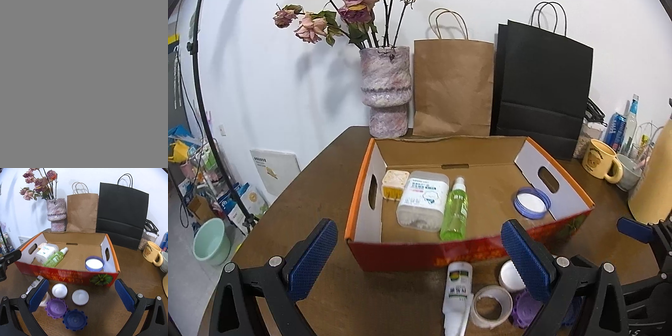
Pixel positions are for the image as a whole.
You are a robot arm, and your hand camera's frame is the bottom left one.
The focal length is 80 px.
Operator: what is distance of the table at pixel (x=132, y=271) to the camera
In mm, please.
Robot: about 254 millimetres
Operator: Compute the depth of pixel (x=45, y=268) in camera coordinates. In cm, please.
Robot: about 17.7 centimetres
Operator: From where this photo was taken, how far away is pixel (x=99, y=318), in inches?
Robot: about 5.3 inches
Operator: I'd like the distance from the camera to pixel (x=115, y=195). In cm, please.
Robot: about 28.1 centimetres
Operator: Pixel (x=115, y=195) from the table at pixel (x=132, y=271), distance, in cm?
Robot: about 34.1 centimetres
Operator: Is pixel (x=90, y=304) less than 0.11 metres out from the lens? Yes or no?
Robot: no
